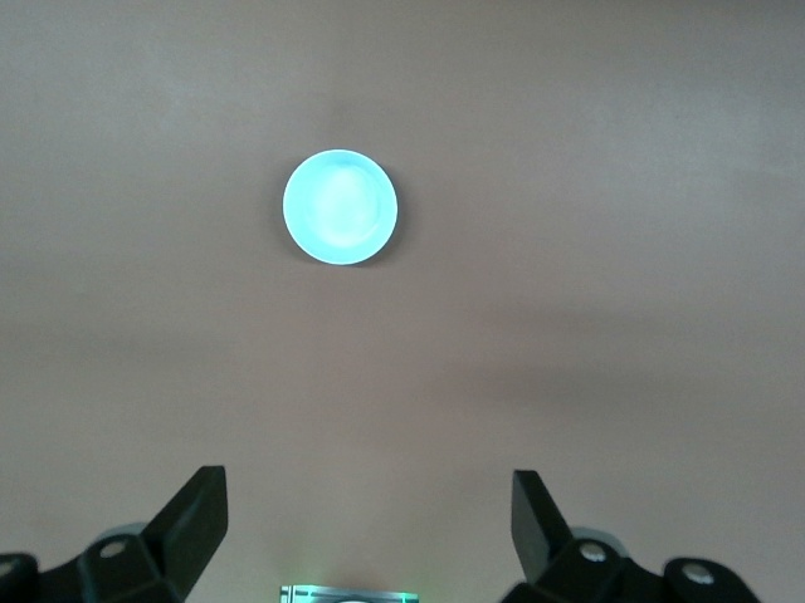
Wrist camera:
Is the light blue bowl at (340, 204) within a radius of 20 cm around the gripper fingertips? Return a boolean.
false

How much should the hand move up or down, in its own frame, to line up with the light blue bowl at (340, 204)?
up 12.6 cm

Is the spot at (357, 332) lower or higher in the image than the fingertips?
higher

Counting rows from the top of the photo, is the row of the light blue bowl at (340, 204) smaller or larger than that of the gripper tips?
smaller

